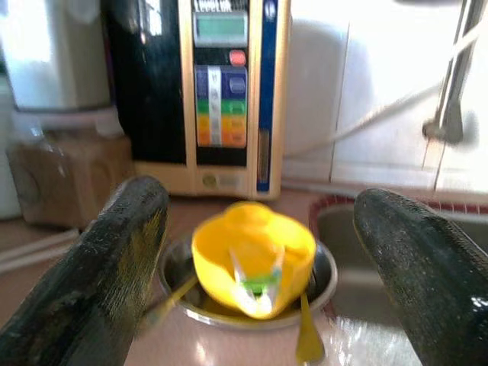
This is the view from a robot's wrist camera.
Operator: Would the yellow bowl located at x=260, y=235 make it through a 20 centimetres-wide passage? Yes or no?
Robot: yes
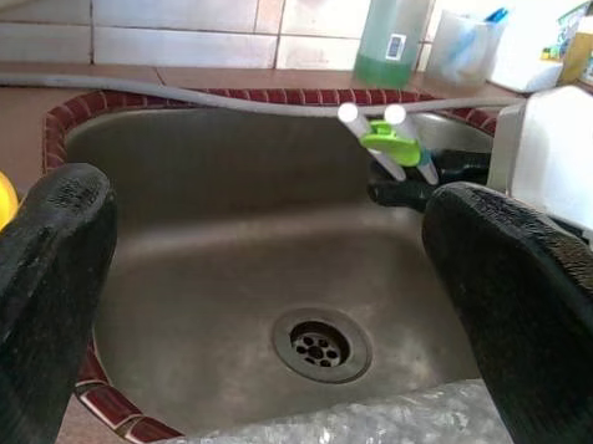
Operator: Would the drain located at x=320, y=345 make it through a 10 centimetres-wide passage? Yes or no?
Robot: yes
